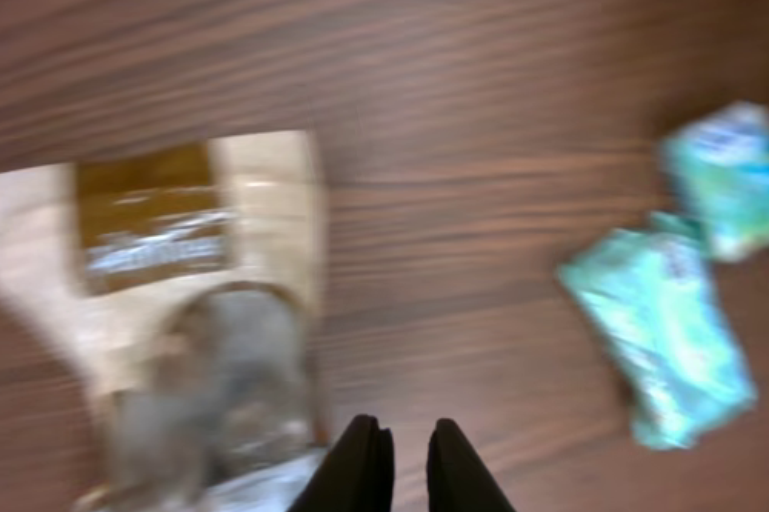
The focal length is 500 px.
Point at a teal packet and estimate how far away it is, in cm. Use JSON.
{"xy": [639, 280], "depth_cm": 27.5}
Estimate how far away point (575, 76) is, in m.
0.274
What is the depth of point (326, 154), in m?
0.262
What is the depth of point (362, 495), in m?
0.068
